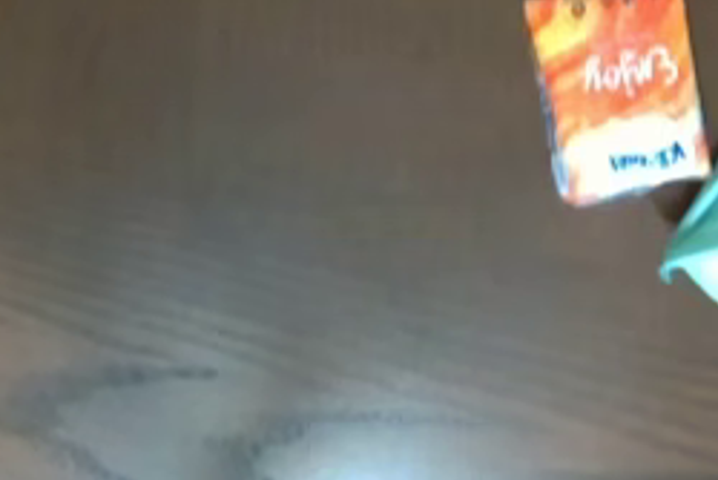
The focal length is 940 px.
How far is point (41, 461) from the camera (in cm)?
40.1
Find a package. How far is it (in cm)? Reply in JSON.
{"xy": [607, 24], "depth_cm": 31.5}
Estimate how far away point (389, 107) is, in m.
0.360
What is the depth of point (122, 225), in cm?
37.8
